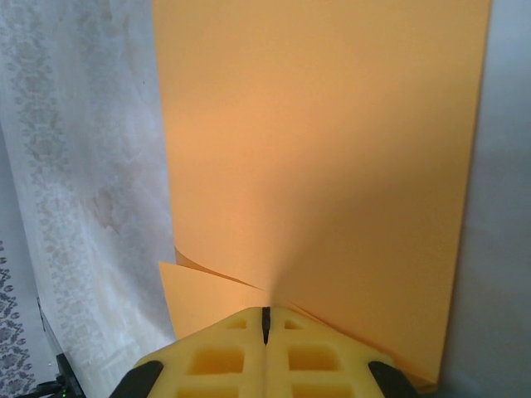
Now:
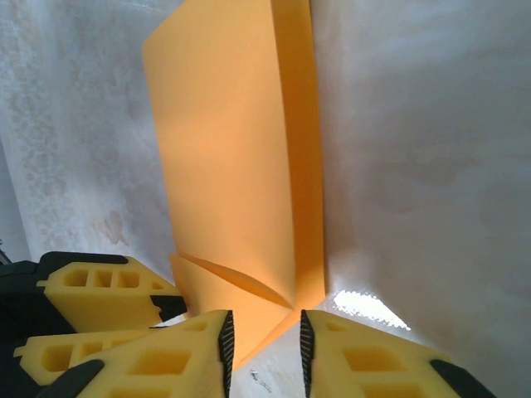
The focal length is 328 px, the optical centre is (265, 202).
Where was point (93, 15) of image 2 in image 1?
out of view
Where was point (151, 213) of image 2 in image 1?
[148, 201]
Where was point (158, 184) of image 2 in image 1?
[159, 164]
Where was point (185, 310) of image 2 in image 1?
hidden
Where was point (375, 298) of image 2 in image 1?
out of view
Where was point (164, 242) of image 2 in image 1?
[162, 242]
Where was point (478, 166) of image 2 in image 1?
out of view
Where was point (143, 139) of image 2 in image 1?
[144, 99]
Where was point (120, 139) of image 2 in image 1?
[116, 97]
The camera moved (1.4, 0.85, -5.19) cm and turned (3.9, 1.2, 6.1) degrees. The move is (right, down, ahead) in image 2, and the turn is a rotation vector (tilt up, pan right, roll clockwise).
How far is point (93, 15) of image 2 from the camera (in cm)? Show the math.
Same point in image 1: out of view, so can't triangulate
Depth by eye ≈ 19.9 cm
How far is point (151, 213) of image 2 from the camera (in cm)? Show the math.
Same point in image 1: (148, 201)
Lens distortion: small
Corrected for the turn = (148, 201) rotated by (-3.9, -1.2, -6.1) degrees = (142, 236)
Disparity in y = 236 - 213 = 23 px
Pixels from centre = 236 - 202 = 34 px
Depth = (focal length · move down - pixels from centre · move ahead) / disparity = (328 · 0.85 - 34 · (-5.19)) / 23 = (278.8 - (-176.46)) / 23 = 455.26 / 23 = 19.8 cm
